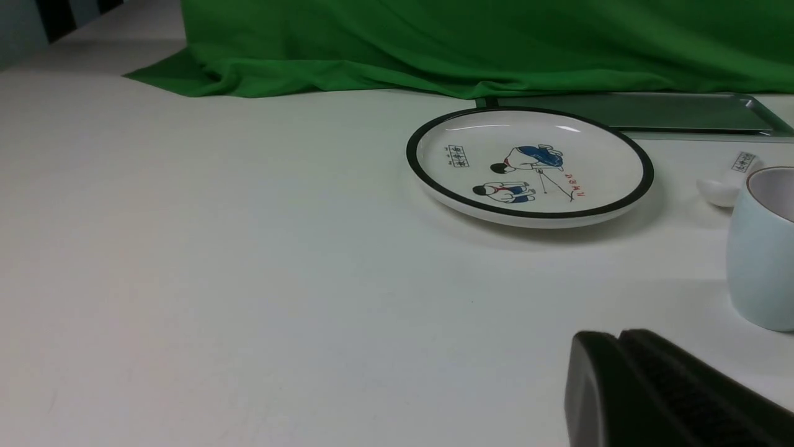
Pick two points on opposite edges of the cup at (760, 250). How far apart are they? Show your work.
Real span ≈ 8.9 cm
Edges: (760, 169), (760, 326)
Span in pixels = 326 − 169 = 157 px
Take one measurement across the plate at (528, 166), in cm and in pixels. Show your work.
Real span ≈ 18.3 cm
Edges: (407, 153), (652, 182)
Span in pixels = √((652 − 407)² + (182 − 153)²) = 247 px
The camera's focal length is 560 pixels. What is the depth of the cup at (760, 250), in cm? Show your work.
Distance = focal length × real span ÷ span in pixels = 560 × 8.9 ÷ 157 = 31.7 cm
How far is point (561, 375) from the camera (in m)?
0.290
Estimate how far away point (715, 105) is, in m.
0.582
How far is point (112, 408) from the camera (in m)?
0.272
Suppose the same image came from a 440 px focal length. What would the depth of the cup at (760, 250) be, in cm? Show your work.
Distance = focal length × real span ÷ span in pixels = 440 × 8.9 ÷ 157 = 24.9 cm
